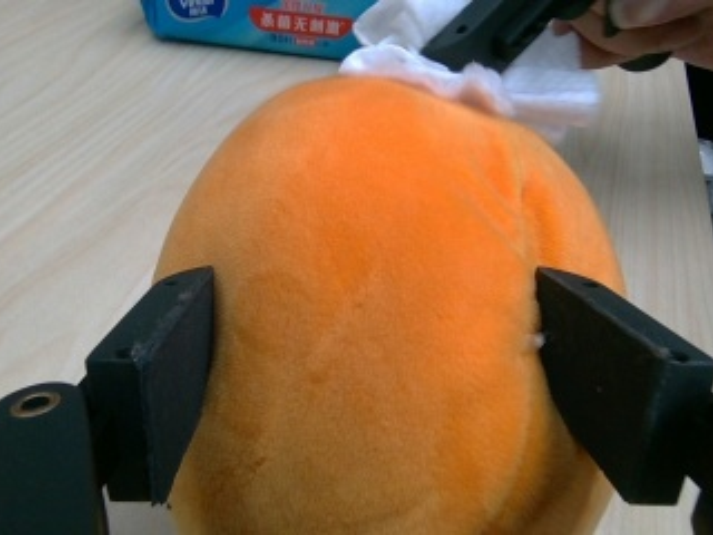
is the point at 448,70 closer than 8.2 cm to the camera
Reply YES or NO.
NO

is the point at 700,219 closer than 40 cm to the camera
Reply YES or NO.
YES

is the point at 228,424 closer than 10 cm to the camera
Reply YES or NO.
YES

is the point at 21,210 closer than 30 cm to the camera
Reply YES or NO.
YES

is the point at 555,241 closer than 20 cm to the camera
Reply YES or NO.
YES

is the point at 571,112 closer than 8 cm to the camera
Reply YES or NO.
NO

